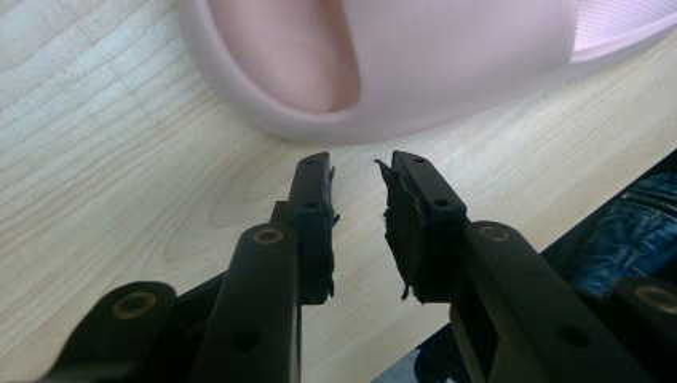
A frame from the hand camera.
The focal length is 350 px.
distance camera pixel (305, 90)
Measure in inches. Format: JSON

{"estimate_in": 6.5}

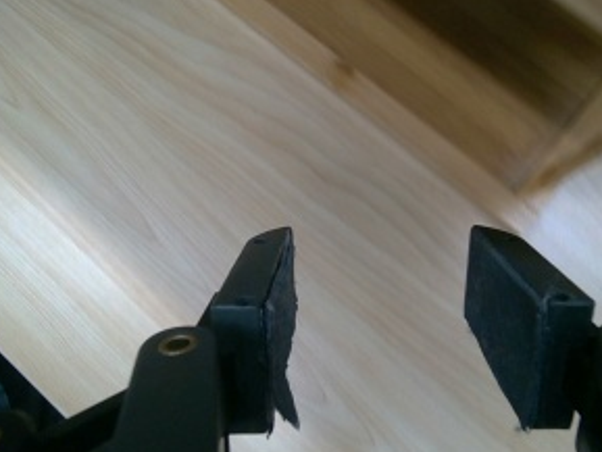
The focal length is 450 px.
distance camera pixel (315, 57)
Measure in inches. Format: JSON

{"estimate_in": 12.7}

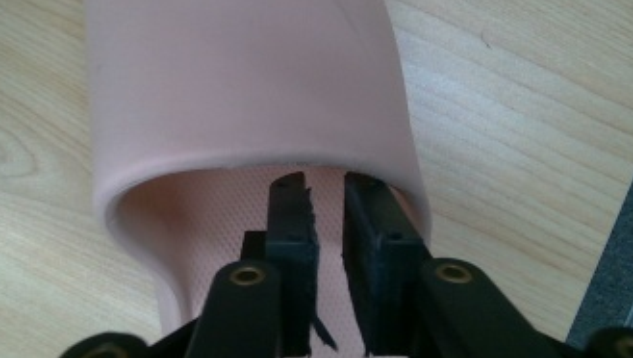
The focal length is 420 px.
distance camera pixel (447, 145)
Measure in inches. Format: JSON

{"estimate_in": 6.8}

